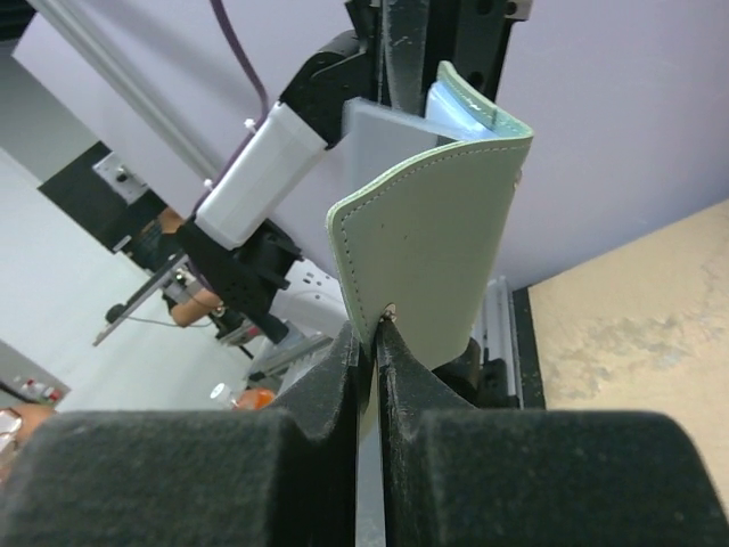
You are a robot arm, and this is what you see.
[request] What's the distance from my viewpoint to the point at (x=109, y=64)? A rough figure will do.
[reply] 676 millimeters
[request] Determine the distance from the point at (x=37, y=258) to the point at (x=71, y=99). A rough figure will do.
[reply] 1977 millimeters
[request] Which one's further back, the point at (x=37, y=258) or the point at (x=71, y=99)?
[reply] the point at (x=37, y=258)
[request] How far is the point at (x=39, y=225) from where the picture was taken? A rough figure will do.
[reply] 2565 millimeters
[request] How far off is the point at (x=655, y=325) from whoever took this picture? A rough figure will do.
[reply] 546 millimeters
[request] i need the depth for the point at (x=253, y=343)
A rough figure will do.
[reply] 2194 millimeters
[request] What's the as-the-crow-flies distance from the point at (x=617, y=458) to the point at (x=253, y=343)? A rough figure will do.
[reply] 2265 millimeters
